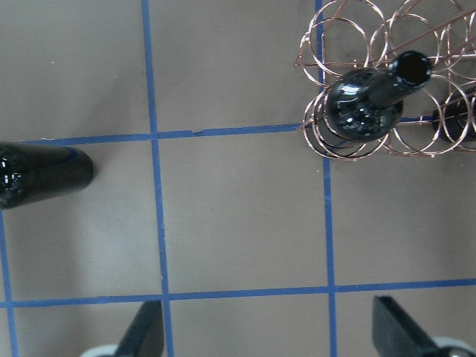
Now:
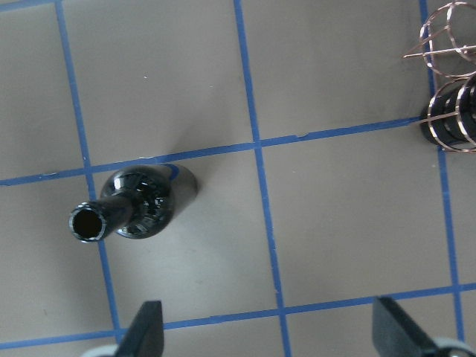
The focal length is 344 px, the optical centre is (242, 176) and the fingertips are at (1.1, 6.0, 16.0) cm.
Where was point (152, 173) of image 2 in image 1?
[17, 151]
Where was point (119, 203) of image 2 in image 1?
out of view
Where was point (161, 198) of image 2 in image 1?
[19, 174]
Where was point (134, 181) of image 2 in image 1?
out of view
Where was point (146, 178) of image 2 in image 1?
[9, 154]
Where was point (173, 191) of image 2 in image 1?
[48, 171]
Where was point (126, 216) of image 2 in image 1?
out of view
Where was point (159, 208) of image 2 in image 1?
[16, 182]
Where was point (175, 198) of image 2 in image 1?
[40, 176]
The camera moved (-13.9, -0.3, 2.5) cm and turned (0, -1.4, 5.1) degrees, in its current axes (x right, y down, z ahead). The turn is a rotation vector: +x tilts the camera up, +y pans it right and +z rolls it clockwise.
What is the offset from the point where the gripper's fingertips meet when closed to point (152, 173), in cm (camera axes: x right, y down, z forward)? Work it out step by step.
Same point in image 1: (17, 151)
Lens distortion: small
Without the rotation = (17, 151) rotated by (0, 1.4, -5.1) degrees = (28, 171)
Shift in x = 28 - 152 = -124 px
Pixels from centre = 28 - 242 = -214 px
Depth = (focal length * move right - pixels from centre * move ahead) / shift = (344 * (-13.9) - (-214) * 2.5) / (-124) = (-4781.6 - (-535)) / (-124) = -4246.6 / (-124) = 34.2 cm
Right of the camera = (x - centre x) * depth / focal length = (152 - 242) * 34.2 / 344 = -8.9 cm
Down from the camera = (y - centre y) * depth / focal length = (173 - 176) * 34.2 / 344 = -0.3 cm
Offset = (right, down, depth) - fingertips = (-8.9, -0.3, 34.2) - (1.1, 6.0, 16.0) = (-10.0, -6.3, 18.2) cm
Would the fingertips close on that exact spot? no
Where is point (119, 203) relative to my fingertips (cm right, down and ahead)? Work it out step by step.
Same point in image 1: out of view, so can't triangulate
Depth by eye: about 27.2 cm
Right of the camera = (x - centre x) * depth / focal length = (119 - 242) * 27.2 / 344 = -9.7 cm
Down from the camera = (y - centre y) * depth / focal length = (203 - 176) * 27.2 / 344 = 2.1 cm
Offset = (right, down, depth) - fingertips = (-9.7, 2.1, 27.2) - (1.1, 6.0, 16.0) = (-10.8, -3.9, 11.2) cm
Would the fingertips close on that exact spot? no
